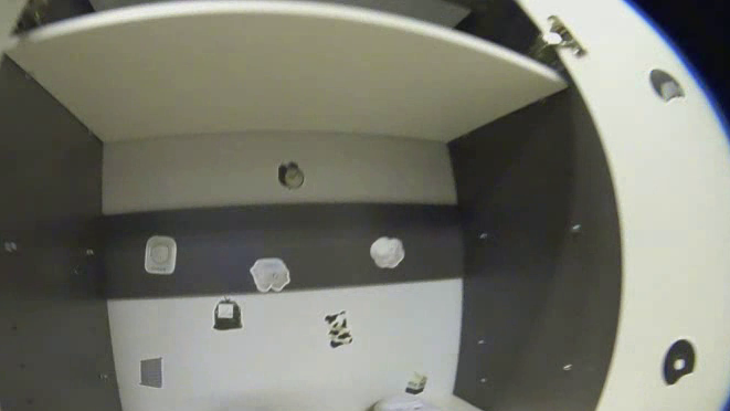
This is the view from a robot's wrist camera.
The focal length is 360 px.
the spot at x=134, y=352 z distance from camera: 28.7 cm
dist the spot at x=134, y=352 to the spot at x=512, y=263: 45.7 cm
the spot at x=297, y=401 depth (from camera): 35.5 cm
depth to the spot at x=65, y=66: 18.6 cm
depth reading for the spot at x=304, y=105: 37.0 cm
